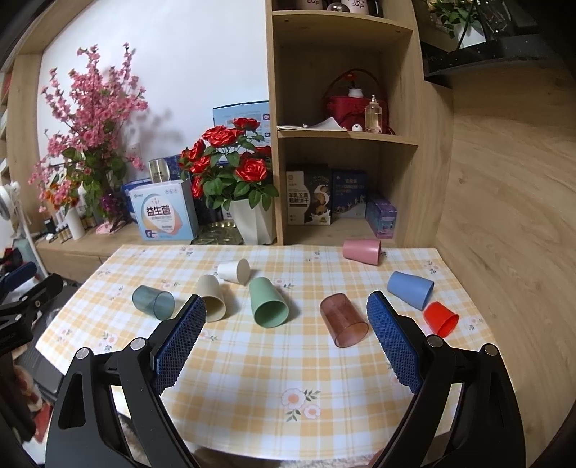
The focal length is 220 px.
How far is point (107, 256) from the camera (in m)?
0.801
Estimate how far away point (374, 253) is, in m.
0.579
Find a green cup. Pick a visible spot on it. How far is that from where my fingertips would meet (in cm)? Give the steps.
Where the fingertips would meet: at (286, 300), depth ≈ 12.9 cm
Green cup: at (270, 315), depth ≈ 46.1 cm
Forward = object depth - fingertip depth = 46.1 - 12.9 = 33.2 cm
Right of the fingertips ≈ -3.1 cm
Down from the fingertips ≈ 13.0 cm
Total distance = √(forward² + right² + down²) = √(33.2² + (-3.1)² + 13.0²) = 35.8 cm
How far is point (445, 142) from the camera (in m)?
0.500
